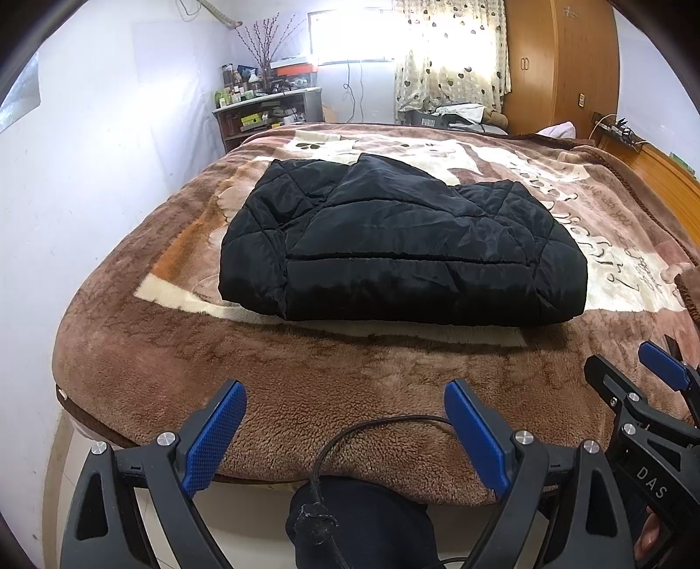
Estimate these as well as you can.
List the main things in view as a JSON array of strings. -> ["black quilted garment", "brown plush blanket", "bed", "cluttered shelf", "dried branches", "window", "patterned curtain", "wooden wardrobe", "black grippers with blue pads", "black cable"]
How far does the black quilted jacket at <402, 244> lie from the point of view of this shot in mm? -> Around 263 mm.
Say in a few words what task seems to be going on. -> folding a black quilted jacket
please estimate depth for the brown plush blanket at <306, 394>
In mm, please. -> Roughly 250 mm from the viewpoint.
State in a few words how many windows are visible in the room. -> one window
Which is the more distant of the spot at pixel <371, 331> and the cluttered shelf at <271, 114>? -> The cluttered shelf at <271, 114>, by depth.
